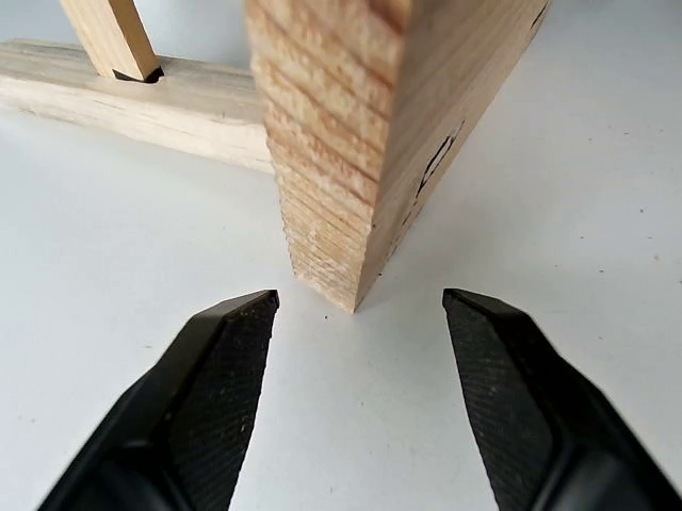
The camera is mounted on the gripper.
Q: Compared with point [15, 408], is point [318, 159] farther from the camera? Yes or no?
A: no
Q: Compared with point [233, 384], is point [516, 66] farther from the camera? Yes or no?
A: yes
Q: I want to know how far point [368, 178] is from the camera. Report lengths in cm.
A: about 6.8 centimeters
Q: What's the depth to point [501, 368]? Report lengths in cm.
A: about 6.7 centimeters
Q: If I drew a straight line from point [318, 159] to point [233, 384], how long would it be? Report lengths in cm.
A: about 5.3 centimeters
